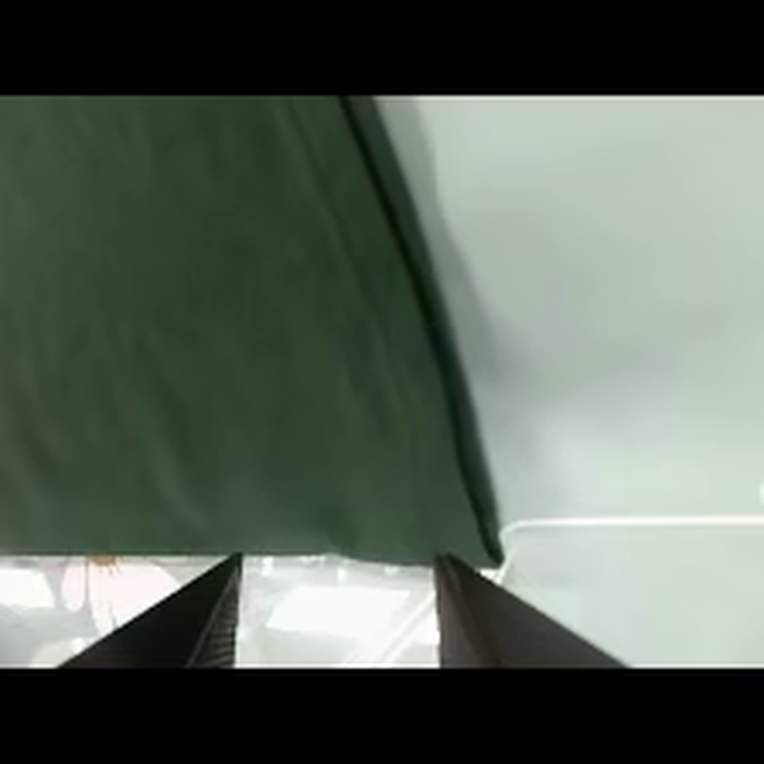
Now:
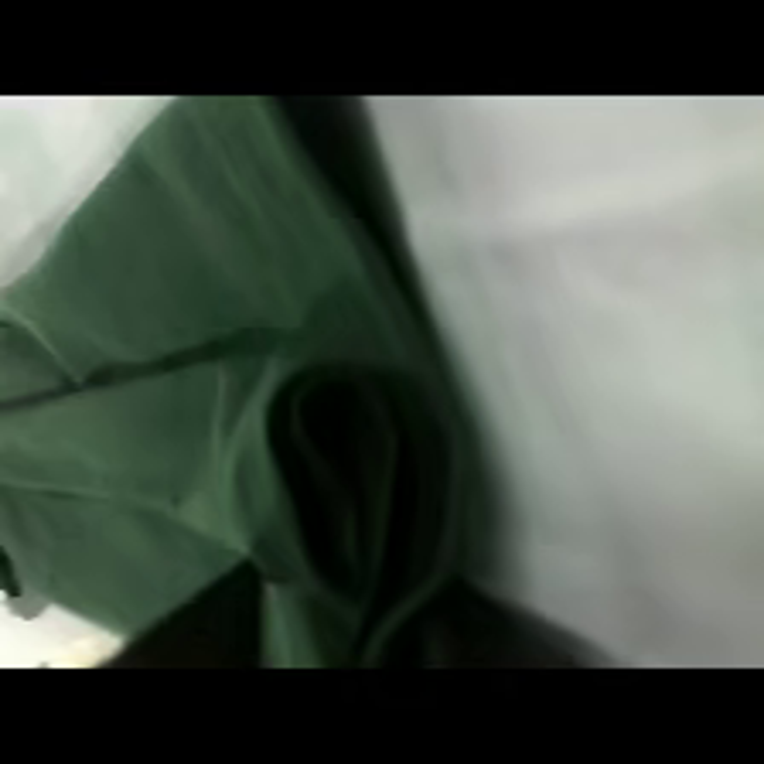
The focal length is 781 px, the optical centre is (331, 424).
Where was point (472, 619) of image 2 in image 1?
on the gripper
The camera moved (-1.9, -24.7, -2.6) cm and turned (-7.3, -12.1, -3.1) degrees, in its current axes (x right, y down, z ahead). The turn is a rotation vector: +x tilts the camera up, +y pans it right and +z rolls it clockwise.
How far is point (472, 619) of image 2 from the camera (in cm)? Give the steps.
Match in image 1: it moves with the camera, so can't triangulate
Depth ≈ 15.4 cm
